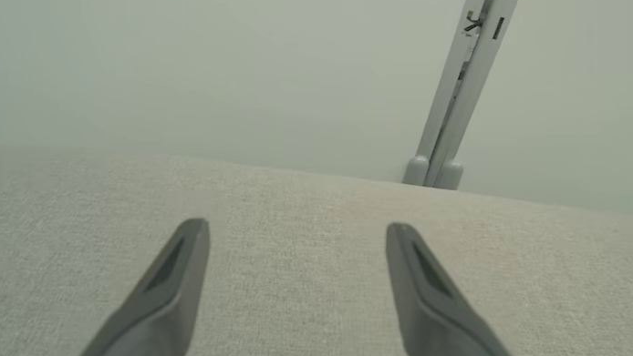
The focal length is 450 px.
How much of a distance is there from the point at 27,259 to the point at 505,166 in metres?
0.831

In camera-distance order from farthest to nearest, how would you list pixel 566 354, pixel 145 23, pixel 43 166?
pixel 145 23 → pixel 43 166 → pixel 566 354

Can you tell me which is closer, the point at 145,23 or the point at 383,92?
the point at 145,23

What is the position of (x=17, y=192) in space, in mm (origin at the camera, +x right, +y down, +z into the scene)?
(-253, 11, 355)

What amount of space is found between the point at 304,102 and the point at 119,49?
1.063ft

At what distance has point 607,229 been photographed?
47.6 centimetres

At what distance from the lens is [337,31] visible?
29.33 inches

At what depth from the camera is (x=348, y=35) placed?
751 millimetres

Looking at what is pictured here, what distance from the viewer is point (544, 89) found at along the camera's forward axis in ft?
2.679

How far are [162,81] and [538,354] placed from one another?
69.0 centimetres

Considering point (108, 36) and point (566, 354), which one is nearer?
point (566, 354)

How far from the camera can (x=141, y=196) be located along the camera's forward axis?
0.373m

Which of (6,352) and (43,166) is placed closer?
(6,352)

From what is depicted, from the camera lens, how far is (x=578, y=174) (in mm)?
900

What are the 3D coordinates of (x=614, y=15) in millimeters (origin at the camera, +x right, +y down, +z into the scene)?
(484, -264, 760)

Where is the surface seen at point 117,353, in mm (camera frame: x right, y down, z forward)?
(-31, 28, 65)

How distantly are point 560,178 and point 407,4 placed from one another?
1.539 ft

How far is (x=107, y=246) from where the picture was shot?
309 millimetres

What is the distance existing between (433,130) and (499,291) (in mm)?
542

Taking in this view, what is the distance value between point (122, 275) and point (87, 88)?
1.929 feet

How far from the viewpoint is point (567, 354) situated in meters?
0.292

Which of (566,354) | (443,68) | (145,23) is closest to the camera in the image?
(566,354)

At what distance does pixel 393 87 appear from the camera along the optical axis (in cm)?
79.9
